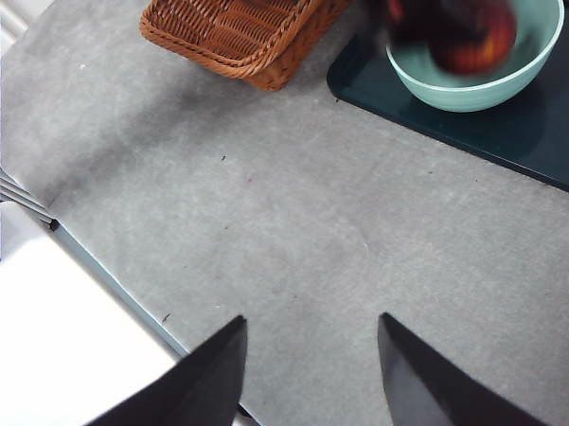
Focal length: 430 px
Q: Tool tip moves 10 centimetres along its heading. Still short of the green bowl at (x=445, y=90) afterwards?
A. No B. Yes
A: B
Q: Can you tell how far the dark tray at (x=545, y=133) is from the camera?
A. 197 centimetres B. 107 centimetres C. 31 centimetres D. 58 centimetres
A: C
Q: In the camera's picture, would you move the gripper up or down to point at the dark tray?
A. down B. up
A: B
Q: For alignment with the green bowl, how should the TCP move across and up or down in its own frame?
A. left 9 centimetres / up 5 centimetres B. right 9 centimetres / down 5 centimetres C. right 9 centimetres / up 5 centimetres D. left 9 centimetres / down 5 centimetres
A: C
